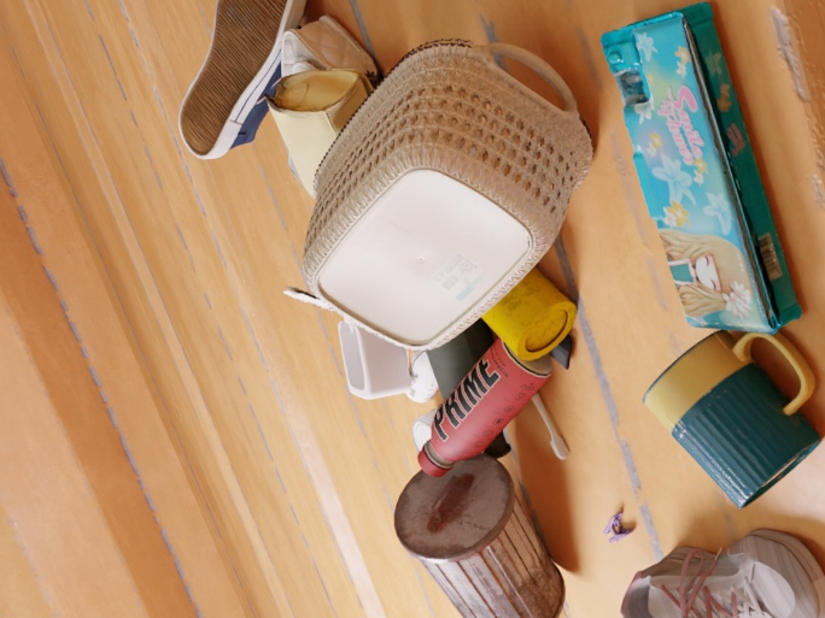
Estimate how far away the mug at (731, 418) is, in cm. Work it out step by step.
Endpoints: (692, 345), (798, 464)
Real span ≈ 11.6 cm
Apparent span = √((798 − 692)² + (464 − 345)²) = 159 px
Focal length ≈ 1110 px
Depth = focal length × real span ÷ apparent span = 1110 × 11.6 ÷ 159 = 81.0 cm
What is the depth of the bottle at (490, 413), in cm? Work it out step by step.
Endpoints: (524, 360), (426, 474)
Real span ≈ 14.8 cm
Apparent span = √((524 − 426)² + (474 − 360)²) = 150 px
Depth = focal length × real span ÷ apparent span = 1110 × 14.8 ÷ 150 = 109.5 cm
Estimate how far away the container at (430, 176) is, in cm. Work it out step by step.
Endpoints: (534, 54), (355, 323)
Real span ≈ 26.0 cm
Apparent span = √((534 − 355)² + (323 − 54)²) = 323 px
Depth = focal length × real span ÷ apparent span = 1110 × 26.0 ÷ 323 = 89.3 cm
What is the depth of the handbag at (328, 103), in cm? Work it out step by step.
Endpoints: (364, 47), (292, 171)
Real span ≈ 15.4 cm
Apparent span = √((364 − 292)² + (171 − 47)²) = 143 px
Depth = focal length × real span ÷ apparent span = 1110 × 15.4 ÷ 143 = 119.5 cm
